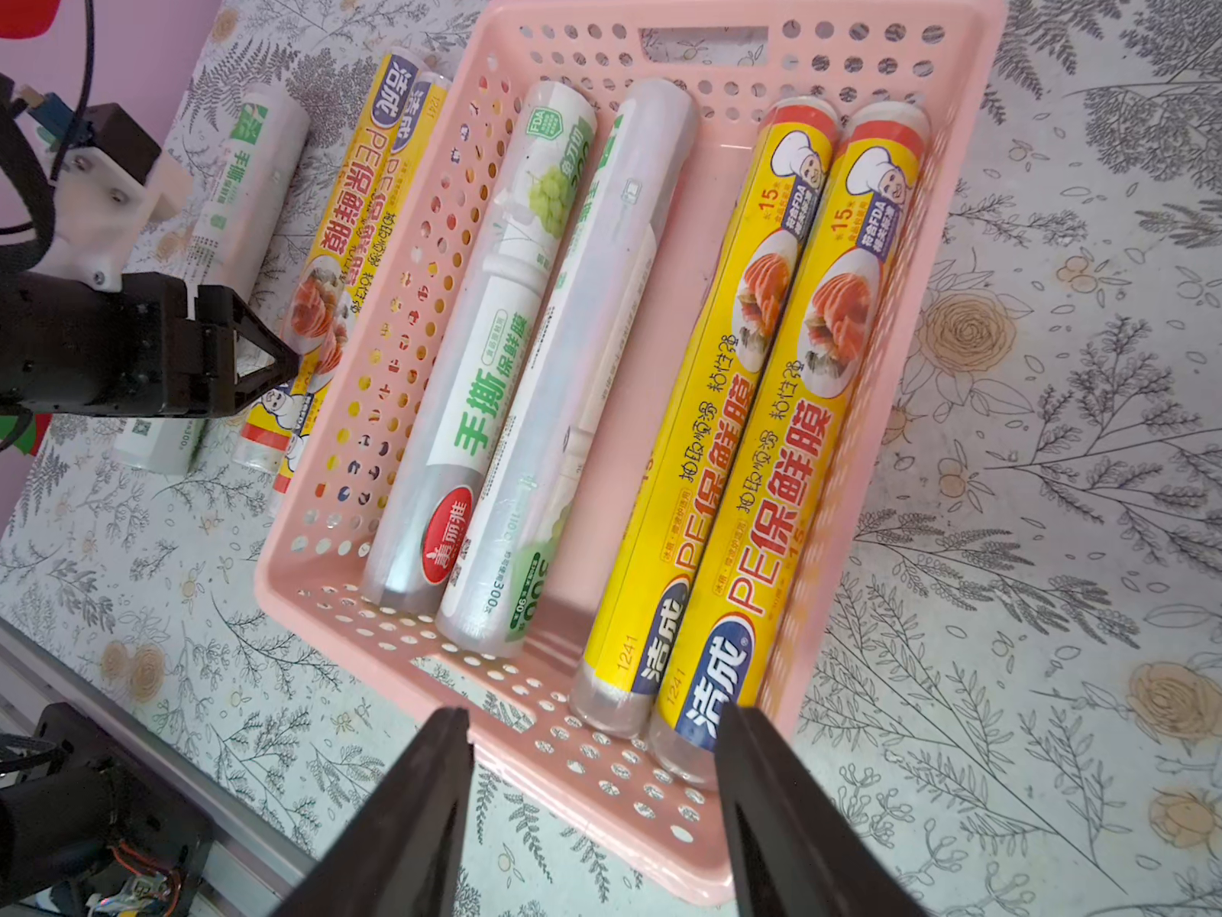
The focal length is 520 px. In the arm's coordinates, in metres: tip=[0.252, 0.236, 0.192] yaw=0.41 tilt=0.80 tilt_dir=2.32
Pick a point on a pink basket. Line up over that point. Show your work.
Pink basket: at (905, 49)
Going straight down, the gripper lands at: (694, 667)
Offset right in the image ≈ 0.109 m
Offset up in the image ≈ 0.248 m
Image right, in the arm's axes = (cos(yaw), sin(yaw)) = (cos(0.41), sin(0.41)) = (0.917, 0.399)
Image up, in the arm's axes = (-sin(yaw), cos(yaw)) = (-0.399, 0.917)
Move = offset right · image right + offset up · image up = 0.109 · (0.917, 0.399) + 0.248 · (-0.399, 0.917) = (0.001, 0.271) m
New position = tip + move = (0.252, 0.236) + (0.001, 0.271) = (0.253, 0.507) m
Distance to move = √(0.001² + 0.271²) = 0.271 m
Lined up before moving (within 0.02 m)? 0.271 ≥ 0.02, so no
